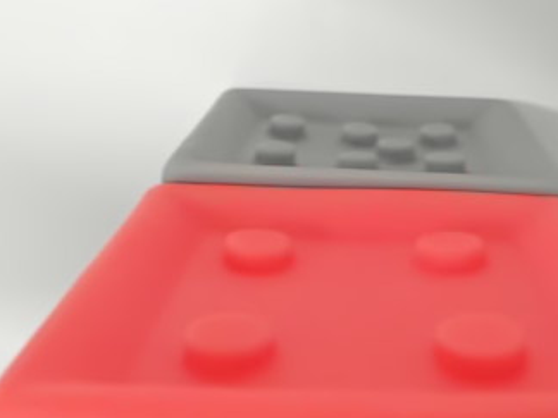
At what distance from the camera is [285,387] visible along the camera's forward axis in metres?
0.068

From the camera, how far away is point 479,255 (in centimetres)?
9.0

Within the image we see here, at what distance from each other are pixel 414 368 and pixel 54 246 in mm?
120

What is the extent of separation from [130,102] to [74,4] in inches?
0.79

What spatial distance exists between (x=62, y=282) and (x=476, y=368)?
0.411ft

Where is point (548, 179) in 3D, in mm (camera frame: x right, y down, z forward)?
(35, -4, 111)

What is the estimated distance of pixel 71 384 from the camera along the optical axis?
70mm

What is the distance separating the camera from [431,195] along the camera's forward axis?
0.342 ft

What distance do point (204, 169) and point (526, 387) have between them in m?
0.055

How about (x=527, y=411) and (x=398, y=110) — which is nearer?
(x=527, y=411)

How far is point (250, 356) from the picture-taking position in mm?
72

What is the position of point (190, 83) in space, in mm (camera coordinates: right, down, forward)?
(-16, -24, 165)

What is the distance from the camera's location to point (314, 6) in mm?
159

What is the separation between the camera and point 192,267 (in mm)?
92

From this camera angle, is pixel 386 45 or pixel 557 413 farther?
pixel 386 45

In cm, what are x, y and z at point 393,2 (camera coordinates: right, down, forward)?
(2.1, -3.8, 15.7)

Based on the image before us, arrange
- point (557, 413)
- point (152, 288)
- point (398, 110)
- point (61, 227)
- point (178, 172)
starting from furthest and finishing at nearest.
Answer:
point (61, 227)
point (398, 110)
point (178, 172)
point (152, 288)
point (557, 413)

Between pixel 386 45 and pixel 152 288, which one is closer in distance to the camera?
pixel 152 288

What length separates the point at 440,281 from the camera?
0.287 feet

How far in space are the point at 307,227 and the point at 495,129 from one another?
0.189 ft

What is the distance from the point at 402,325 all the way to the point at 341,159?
44 millimetres

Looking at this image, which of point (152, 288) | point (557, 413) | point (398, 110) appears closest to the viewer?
point (557, 413)

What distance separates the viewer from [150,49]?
0.164 meters
